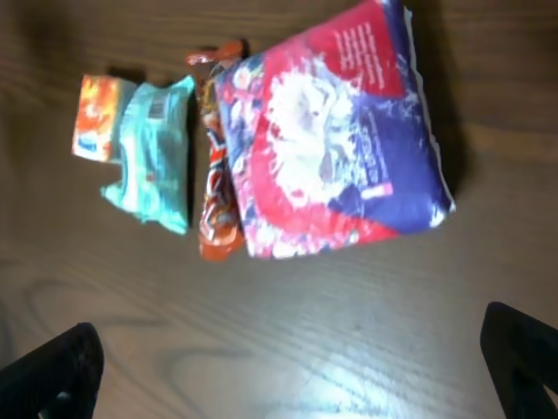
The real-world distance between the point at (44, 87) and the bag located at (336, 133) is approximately 0.364 meters.
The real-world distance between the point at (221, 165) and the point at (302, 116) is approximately 0.081 meters.
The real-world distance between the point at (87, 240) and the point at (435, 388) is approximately 0.339 meters.
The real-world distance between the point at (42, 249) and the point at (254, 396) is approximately 0.286 meters.
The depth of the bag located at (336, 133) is 0.204 meters.
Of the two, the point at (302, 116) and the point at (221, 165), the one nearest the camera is the point at (302, 116).
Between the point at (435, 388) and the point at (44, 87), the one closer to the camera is the point at (435, 388).
